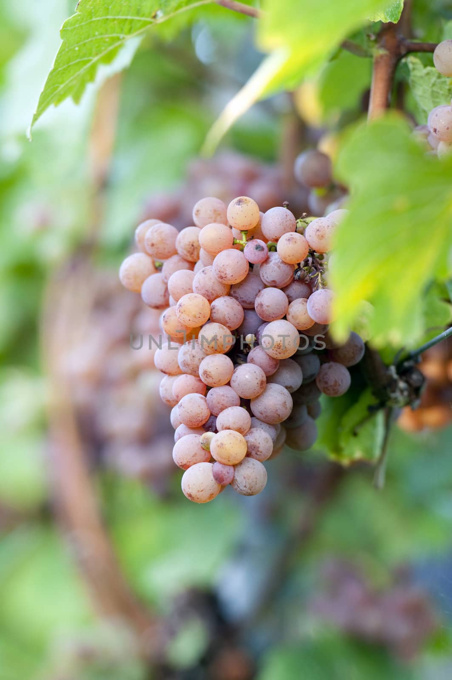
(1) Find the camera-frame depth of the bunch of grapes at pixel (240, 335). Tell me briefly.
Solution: Somewhere near 37.4 centimeters.
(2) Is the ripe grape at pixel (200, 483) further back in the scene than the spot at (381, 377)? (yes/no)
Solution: no
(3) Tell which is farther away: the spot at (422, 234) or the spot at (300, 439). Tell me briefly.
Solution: The spot at (300, 439) lies farther out.
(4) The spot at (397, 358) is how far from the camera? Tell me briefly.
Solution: 41.6 centimeters, roughly.
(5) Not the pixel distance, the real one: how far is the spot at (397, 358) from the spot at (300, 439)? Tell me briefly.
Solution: Roughly 6.3 centimeters in a straight line.
